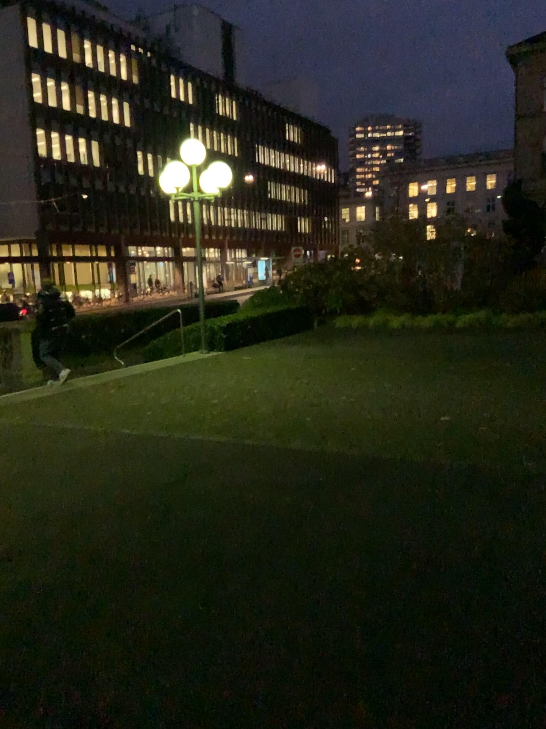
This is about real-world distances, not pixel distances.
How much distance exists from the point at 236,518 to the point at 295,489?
62cm

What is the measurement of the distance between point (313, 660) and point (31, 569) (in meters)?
1.76

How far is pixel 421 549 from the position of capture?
3.39 metres

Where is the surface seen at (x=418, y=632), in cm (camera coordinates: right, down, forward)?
(64, 120, 264)

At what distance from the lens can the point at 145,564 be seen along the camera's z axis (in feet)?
11.1

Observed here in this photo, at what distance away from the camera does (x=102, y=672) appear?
2.47 m

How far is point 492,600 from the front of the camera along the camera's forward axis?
2.86 metres

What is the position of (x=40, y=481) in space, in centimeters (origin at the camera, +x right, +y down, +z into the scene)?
(-186, 100, 487)

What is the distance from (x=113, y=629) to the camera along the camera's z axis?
9.09 ft

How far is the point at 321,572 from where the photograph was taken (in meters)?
3.19

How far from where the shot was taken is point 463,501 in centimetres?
401

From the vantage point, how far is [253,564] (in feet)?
10.9

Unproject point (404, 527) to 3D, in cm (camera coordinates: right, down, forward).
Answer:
(80, 103, 369)

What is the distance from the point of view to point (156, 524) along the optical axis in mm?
3900
